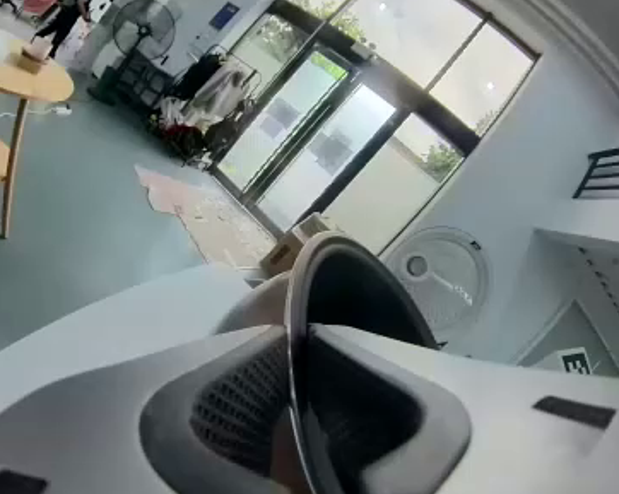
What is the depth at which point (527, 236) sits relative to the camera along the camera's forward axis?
2.800m

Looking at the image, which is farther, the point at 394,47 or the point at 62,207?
the point at 394,47

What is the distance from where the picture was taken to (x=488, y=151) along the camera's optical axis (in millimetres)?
2760

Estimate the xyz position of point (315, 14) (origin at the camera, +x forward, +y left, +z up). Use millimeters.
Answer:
(2987, -135, 3485)

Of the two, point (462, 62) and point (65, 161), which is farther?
point (462, 62)

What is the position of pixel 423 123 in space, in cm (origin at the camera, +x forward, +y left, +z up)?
(305.5, -153.5, 158.5)

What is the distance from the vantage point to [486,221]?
9.423 ft

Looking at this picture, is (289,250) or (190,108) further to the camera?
(190,108)

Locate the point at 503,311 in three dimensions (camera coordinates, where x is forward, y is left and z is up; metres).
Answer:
(3.010, -2.509, -0.922)

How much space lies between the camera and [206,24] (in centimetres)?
292.7

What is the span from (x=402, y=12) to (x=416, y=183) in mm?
2622

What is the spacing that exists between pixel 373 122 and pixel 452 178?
4.114 feet

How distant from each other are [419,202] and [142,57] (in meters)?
4.705

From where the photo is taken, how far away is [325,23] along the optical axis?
116.10 inches

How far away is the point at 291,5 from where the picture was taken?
116.69 inches

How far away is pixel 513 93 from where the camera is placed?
272.7 cm

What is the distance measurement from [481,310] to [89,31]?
19.922 ft

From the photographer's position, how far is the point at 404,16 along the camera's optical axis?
280.4 cm

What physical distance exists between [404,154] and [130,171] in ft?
10.425

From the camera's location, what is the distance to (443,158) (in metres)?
3.084

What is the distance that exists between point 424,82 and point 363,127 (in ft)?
3.563
